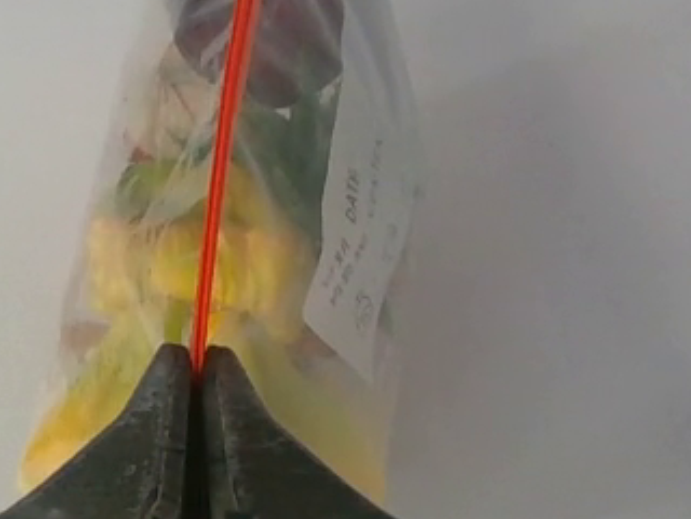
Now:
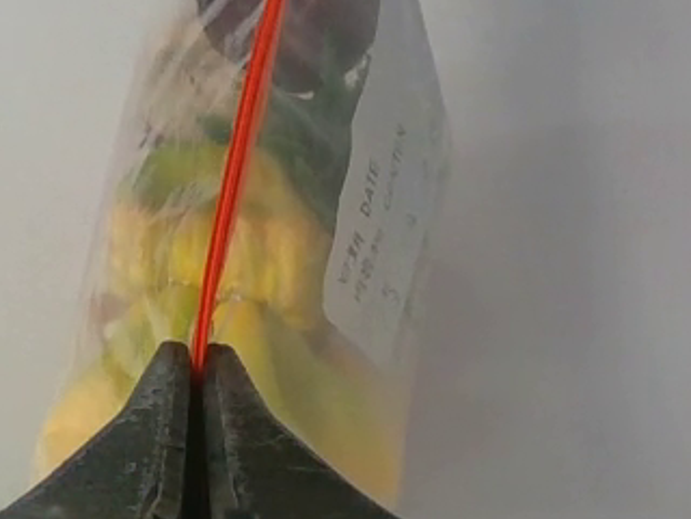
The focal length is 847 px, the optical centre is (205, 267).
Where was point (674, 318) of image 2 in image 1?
[629, 257]
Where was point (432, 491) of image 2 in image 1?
[435, 485]
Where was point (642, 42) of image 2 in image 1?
out of view
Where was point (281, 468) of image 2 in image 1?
on the gripper
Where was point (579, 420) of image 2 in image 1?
[560, 379]
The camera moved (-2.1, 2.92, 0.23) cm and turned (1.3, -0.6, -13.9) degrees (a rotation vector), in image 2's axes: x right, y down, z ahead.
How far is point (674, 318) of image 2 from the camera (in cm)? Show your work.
Match in image 1: (629, 257)
Lens distortion: small
With the camera's turn undone = (629, 257) rotated by (-1.3, 0.6, 13.9) degrees = (628, 380)
Shift in y = 380 − 318 = 62 px
Pixels from centre = 380 − 267 = 113 px
Depth = (focal length × move down − pixels from centre × move ahead) / shift = (847 × 2.92 − 113 × 0.23) / 62 = (2473.24 − 25.99) / 62 = 2447.25 / 62 = 39.5 cm
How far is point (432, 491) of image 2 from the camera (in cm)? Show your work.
Match in image 1: (435, 485)
Lens distortion: small
With the camera's turn undone = (435, 485) rotated by (-1.3, 0.6, 13.9) degrees = (384, 557)
Shift in y = 557 − 491 = 66 px
Pixels from centre = 557 − 267 = 290 px
Depth = (focal length × move down − pixels from centre × move ahead) / shift = (847 × 2.92 − 290 × 0.23) / 66 = (2473.24 − 66.7) / 66 = 2406.54 / 66 = 36.5 cm
